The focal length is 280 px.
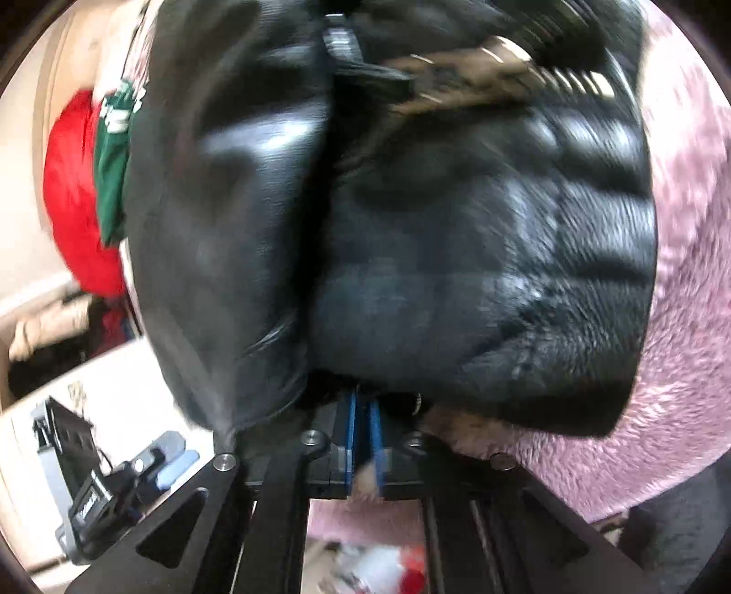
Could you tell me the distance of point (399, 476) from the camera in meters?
0.065

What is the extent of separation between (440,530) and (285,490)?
38mm

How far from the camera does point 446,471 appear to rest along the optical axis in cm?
6.5

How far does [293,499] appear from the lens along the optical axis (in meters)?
0.055

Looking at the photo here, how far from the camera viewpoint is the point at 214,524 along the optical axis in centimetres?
4.5

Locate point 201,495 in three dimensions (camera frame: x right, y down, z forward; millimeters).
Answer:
(-43, 50, 55)

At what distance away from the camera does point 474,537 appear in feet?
0.141

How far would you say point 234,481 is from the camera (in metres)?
0.060

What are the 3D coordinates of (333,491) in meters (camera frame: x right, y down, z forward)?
(-0.007, 0.049, 0.066)

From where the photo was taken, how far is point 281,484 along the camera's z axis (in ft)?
0.195

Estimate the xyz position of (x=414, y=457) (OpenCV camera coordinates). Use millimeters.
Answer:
(15, 41, 72)

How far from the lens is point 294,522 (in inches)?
1.95

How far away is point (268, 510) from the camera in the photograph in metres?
0.051
